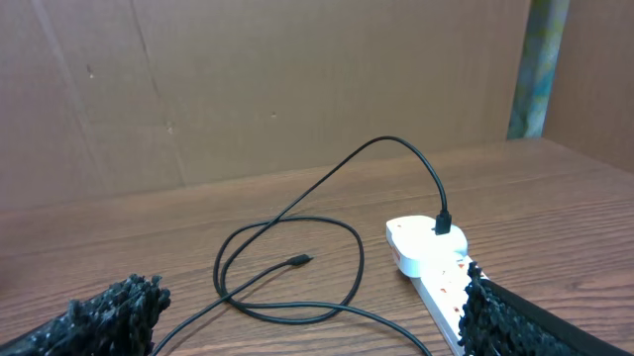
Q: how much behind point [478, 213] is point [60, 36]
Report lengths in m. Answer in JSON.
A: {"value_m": 0.071}
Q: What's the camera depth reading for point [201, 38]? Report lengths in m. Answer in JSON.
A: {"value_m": 0.533}
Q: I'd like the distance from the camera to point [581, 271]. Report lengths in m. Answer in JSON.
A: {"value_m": 0.328}
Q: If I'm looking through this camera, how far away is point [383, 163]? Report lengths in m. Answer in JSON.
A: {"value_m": 0.619}
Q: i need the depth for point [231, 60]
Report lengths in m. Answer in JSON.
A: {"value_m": 0.552}
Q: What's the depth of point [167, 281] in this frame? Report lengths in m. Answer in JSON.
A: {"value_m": 0.382}
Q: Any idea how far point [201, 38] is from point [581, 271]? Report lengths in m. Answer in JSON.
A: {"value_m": 0.604}
